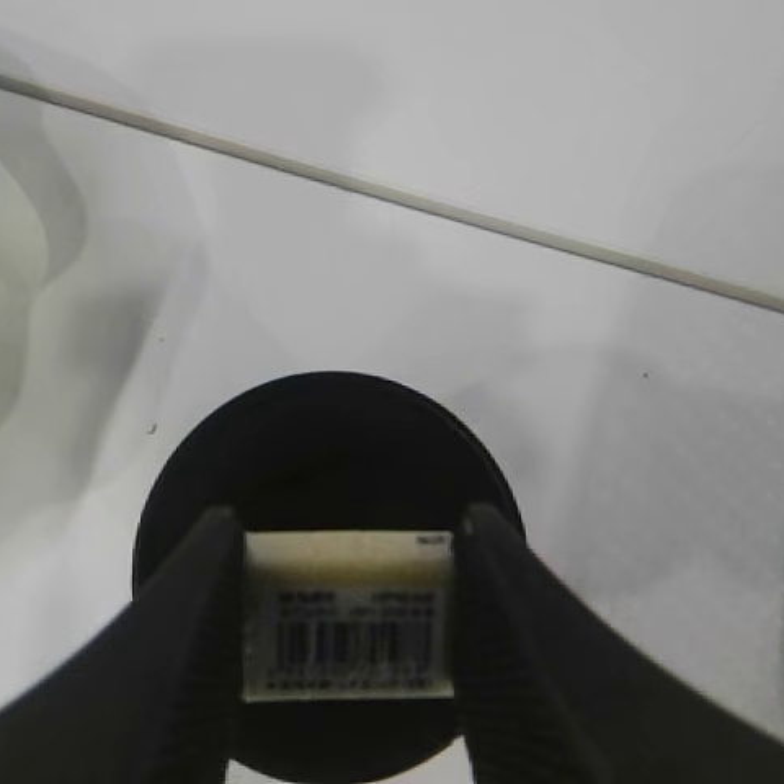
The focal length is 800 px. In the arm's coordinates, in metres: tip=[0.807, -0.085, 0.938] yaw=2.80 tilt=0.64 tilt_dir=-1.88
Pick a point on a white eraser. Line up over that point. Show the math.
White eraser: pixel (351, 616)
Spot straight below the gripper: (344, 529)
Offset right in the image ≈ 0.001 m
Offset up in the image ≈ -0.011 m
Image right, in the arm's axes = (cos(yaw), sin(yaw)) = (cos(2.80), sin(2.80)) = (-0.942, 0.335)
Image up, in the arm's axes = (-sin(yaw), cos(yaw)) = (-0.335, -0.942)
Move = offset right × image right + offset up × image up = 0.001 × (-0.942, 0.335) + (-0.011) × (-0.335, -0.942) = (0.003, 0.011) m
New position = tip + move = (0.807, -0.085) + (0.003, 0.011) = (0.810, -0.074) m
Length of the move = √(0.003² + 0.011²) = 0.011 m
Lined up before the move (within 0.02 m)? 0.011 < 0.02, so yes
